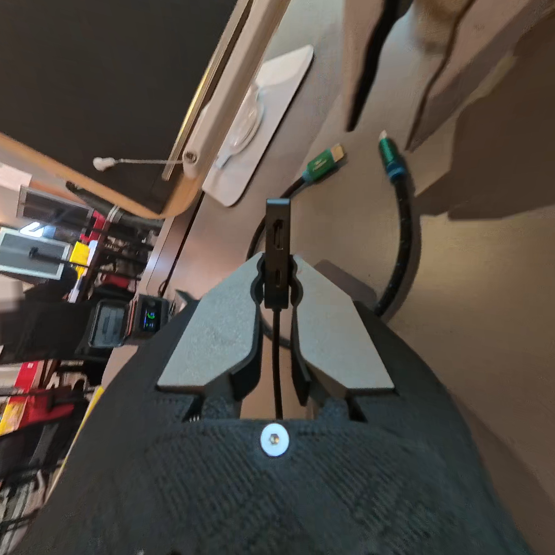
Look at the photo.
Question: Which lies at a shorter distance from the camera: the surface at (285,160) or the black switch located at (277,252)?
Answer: The black switch located at (277,252).

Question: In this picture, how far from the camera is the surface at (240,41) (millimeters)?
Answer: Around 201 mm.

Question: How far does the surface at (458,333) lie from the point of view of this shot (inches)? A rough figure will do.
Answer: Around 5 in.

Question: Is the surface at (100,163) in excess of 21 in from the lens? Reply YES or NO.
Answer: NO.

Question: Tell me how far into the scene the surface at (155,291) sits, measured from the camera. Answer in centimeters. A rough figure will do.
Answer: Around 47 cm.

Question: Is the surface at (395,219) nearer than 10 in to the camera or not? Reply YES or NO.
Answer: YES.

